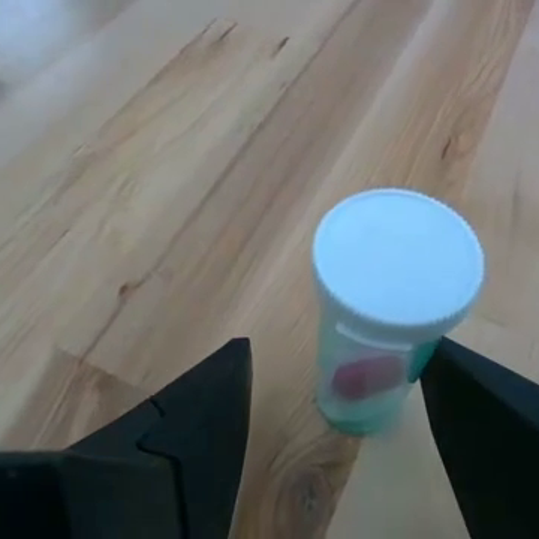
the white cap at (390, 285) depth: 2.9 in.
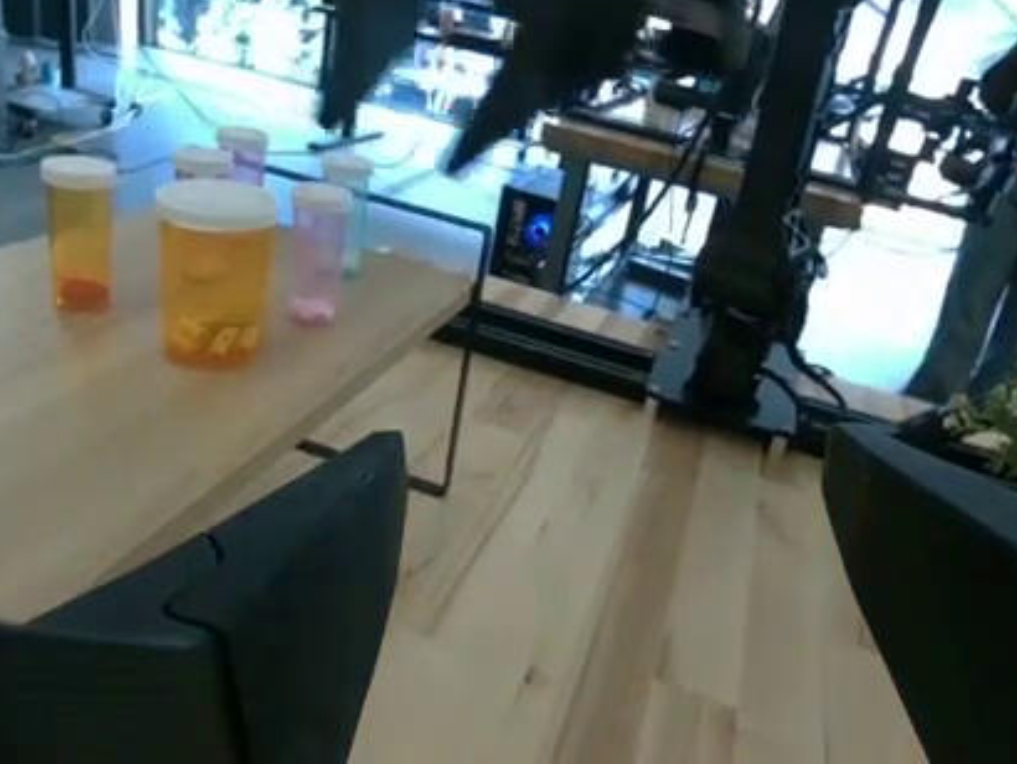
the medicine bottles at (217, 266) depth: 11.8 in.
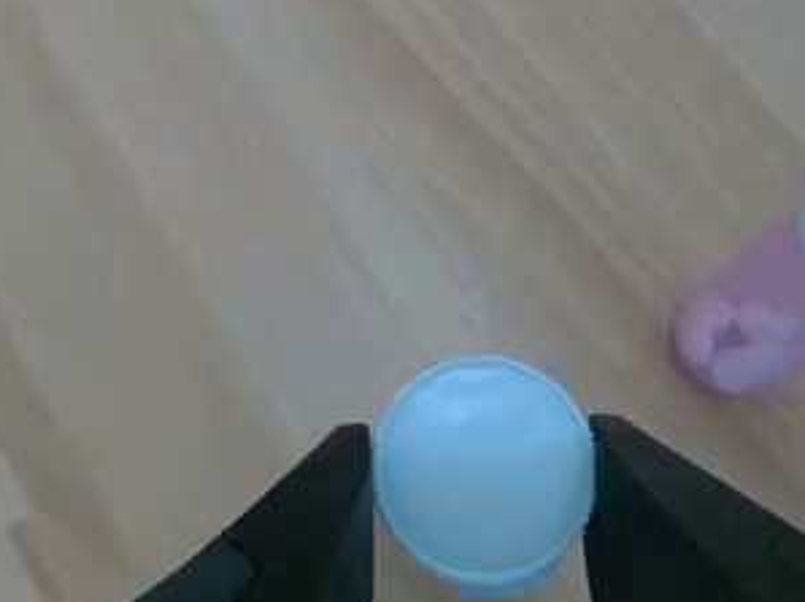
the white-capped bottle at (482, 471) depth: 3.9 in.
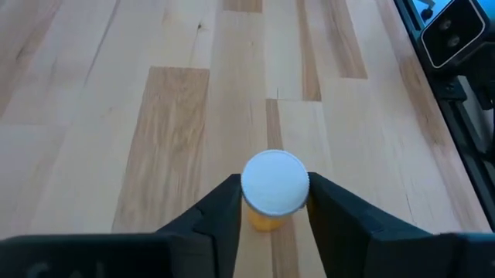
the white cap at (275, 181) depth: 3.7 in.
